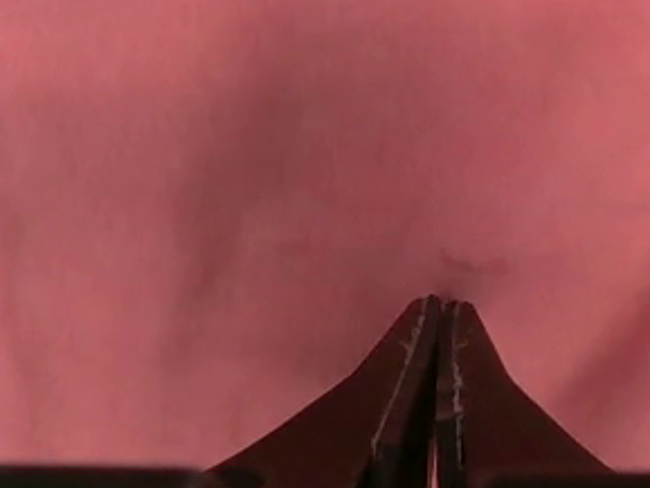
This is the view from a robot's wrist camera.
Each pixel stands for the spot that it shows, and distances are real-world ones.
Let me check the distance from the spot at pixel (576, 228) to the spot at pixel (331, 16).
5.7 cm.
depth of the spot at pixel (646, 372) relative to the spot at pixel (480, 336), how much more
4.4 cm.
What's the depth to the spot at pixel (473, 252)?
15.9 cm.
